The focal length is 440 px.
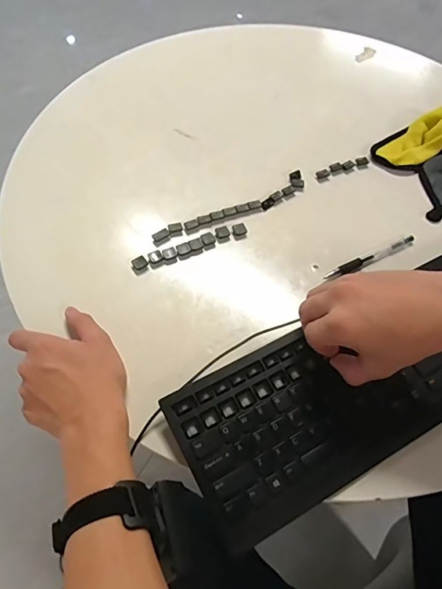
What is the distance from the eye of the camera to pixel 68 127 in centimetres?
61.2

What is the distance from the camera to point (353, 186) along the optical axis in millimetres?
592

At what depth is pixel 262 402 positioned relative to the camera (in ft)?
1.346

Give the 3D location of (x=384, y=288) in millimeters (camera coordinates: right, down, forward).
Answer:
(132, -4, 354)

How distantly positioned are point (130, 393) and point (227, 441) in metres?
0.109

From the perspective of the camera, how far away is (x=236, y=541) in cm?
35.6

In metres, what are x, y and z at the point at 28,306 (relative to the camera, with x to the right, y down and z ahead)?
(-0.209, 0.013, 0.474)

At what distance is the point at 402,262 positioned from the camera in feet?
1.733

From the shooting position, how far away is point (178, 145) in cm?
62.1

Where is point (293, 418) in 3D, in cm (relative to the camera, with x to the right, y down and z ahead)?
(6.8, 11.5, 40.5)

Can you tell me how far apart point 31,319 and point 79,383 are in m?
0.117

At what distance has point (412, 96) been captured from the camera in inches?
27.77

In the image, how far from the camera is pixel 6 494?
1024 millimetres

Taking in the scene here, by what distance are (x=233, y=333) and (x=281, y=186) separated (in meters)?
0.227

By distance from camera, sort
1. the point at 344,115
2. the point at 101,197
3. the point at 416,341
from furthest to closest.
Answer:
1. the point at 344,115
2. the point at 101,197
3. the point at 416,341

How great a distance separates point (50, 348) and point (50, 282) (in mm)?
102

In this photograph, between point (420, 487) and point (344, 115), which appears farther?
point (344, 115)

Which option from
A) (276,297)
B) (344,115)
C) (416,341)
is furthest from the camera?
(344,115)

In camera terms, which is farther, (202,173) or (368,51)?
(368,51)

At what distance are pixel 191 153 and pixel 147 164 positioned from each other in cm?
6.5

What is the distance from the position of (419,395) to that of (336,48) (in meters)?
0.618

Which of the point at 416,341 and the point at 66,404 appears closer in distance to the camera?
the point at 416,341

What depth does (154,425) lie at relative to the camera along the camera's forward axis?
1.367 ft
